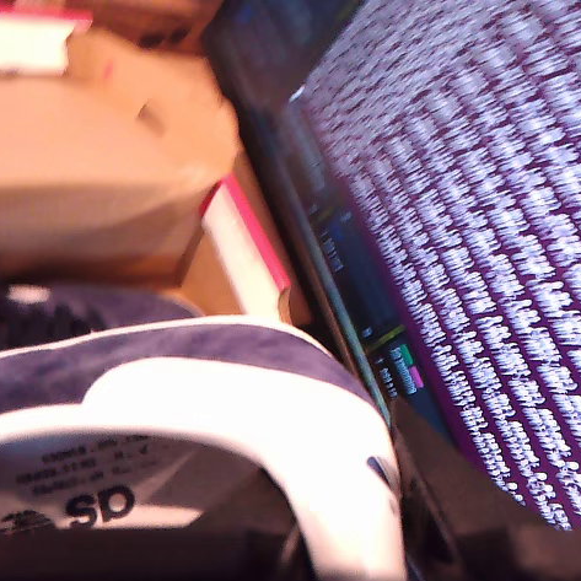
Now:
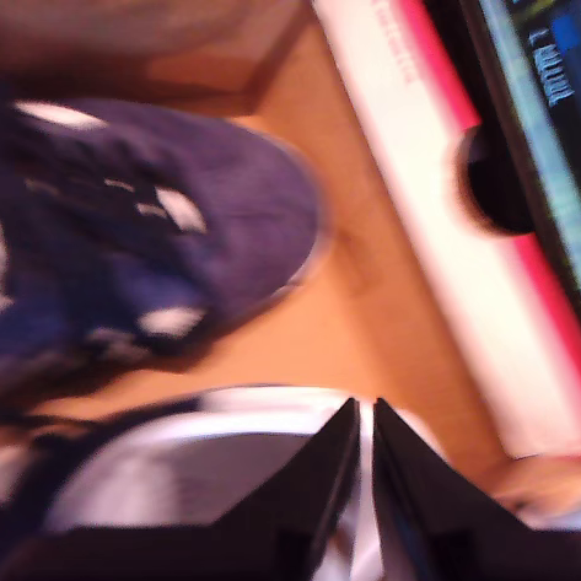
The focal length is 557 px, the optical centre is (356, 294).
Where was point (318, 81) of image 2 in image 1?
[209, 266]
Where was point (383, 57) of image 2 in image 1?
[239, 250]
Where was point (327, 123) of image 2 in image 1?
[215, 292]
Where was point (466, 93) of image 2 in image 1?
[289, 269]
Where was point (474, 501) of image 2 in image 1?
on the gripper
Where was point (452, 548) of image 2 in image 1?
on the gripper
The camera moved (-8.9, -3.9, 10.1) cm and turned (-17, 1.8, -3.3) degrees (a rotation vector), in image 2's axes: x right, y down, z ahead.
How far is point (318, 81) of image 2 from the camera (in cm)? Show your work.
Match in image 1: (209, 266)
Lens distortion: small
Corrected for the turn = (209, 266) rotated by (17, -1.8, 3.3) degrees = (187, 82)
Parallax in x = 187 − 318 = -131 px
Pixels from centre = 187 − 356 = -169 px
Depth = (focal length × move right − pixels from centre × move ahead) / parallax = (557 × (-8.9) − (-169) × 10.1) / (-131) = (-4957.3 − (-1706.9)) / (-131) = -3250.4 / (-131) = 24.8 cm
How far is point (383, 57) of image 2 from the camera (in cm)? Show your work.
Match in image 1: (239, 250)
Lens distortion: small
Corrected for the turn = (239, 250) rotated by (17, -1.8, 3.3) degrees = (219, 65)
Parallax in x = 219 − 383 = -164 px
Pixels from centre = 219 − 356 = -137 px
Depth = (focal length × move right − pixels from centre × move ahead) / parallax = (557 × (-8.9) − (-137) × 10.1) / (-164) = (-4957.3 − (-1383.7)) / (-164) = -3573.6 / (-164) = 21.8 cm
